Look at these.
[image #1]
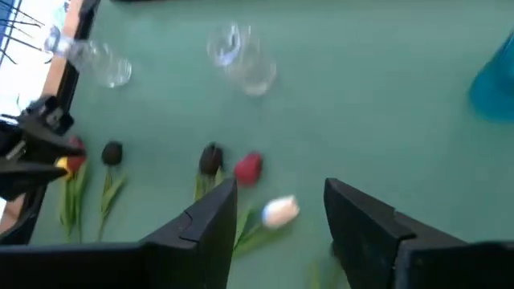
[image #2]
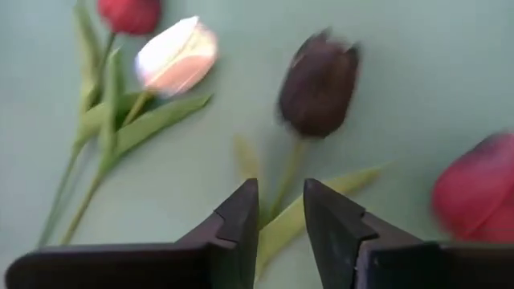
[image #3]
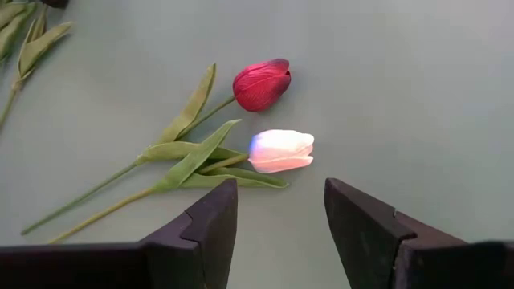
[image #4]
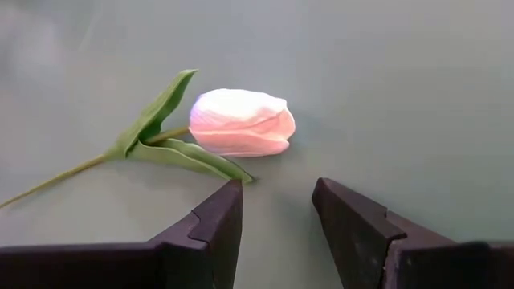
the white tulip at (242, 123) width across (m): 0.026
